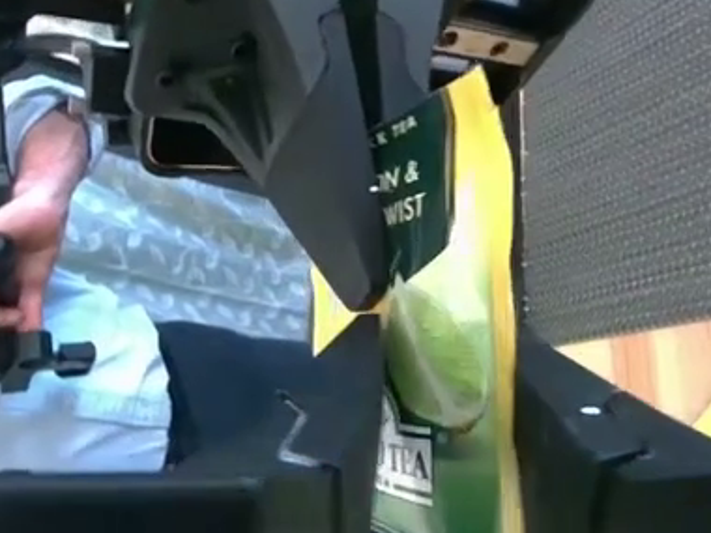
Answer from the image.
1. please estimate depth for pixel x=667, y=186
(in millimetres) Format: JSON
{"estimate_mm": 364}
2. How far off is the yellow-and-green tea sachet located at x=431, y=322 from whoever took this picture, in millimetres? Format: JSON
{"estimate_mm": 96}
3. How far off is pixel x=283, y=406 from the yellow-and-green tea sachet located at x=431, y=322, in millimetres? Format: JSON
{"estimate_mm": 32}
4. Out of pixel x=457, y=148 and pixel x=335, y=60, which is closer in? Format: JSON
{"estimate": "pixel x=457, y=148"}
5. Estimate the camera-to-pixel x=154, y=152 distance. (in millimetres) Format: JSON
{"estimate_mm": 185}
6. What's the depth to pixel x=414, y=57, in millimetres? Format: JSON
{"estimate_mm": 121}
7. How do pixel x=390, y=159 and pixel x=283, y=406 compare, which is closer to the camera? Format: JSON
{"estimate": "pixel x=283, y=406"}
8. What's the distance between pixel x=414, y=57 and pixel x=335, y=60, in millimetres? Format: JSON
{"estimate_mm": 19}
